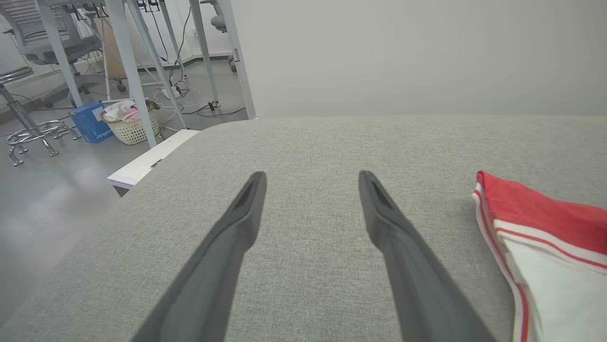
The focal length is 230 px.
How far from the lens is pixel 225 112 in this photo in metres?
1.568

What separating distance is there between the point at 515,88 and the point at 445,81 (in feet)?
0.553

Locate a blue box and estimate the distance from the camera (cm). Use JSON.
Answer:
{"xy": [90, 123], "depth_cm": 133.1}

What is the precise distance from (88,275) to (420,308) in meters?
0.311

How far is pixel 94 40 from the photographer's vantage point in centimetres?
198.5

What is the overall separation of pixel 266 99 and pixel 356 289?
0.652 m

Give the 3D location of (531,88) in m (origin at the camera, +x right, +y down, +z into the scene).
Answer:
(0.564, -0.182, 0.550)

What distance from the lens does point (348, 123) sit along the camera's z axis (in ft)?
1.384

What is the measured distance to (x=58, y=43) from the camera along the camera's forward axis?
121.4 centimetres

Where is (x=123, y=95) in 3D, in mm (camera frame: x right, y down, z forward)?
(-1689, -621, 2104)

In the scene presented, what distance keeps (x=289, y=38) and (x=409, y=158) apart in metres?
0.478

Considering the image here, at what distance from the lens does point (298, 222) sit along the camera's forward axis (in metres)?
0.243

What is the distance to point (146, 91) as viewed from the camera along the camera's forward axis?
7.143 ft

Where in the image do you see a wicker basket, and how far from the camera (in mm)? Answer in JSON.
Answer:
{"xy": [130, 126], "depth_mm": 1230}

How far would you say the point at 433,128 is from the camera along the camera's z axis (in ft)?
1.233

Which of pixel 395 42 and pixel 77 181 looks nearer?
pixel 395 42

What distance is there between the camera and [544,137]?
31.9cm

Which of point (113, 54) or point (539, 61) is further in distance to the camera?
point (113, 54)

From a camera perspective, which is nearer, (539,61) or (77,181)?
(539,61)

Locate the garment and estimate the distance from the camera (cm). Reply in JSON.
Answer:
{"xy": [546, 223], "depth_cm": 18.0}
